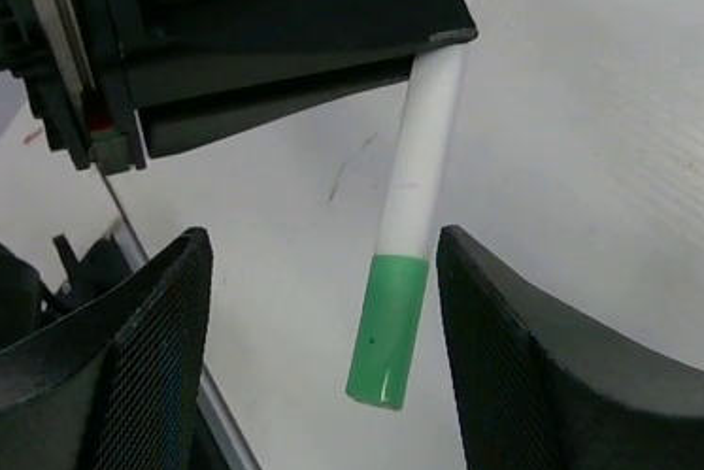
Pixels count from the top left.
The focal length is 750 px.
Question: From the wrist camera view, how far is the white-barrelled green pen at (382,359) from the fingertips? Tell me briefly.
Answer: Around 0.027 meters, I'd say.

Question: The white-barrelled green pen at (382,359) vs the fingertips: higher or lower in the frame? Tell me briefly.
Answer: In the frame, the white-barrelled green pen at (382,359) appears lower than the fingertips.

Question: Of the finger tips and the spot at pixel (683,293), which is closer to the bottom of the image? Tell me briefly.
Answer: The spot at pixel (683,293) is nearer the bottom of the image than the finger tips.

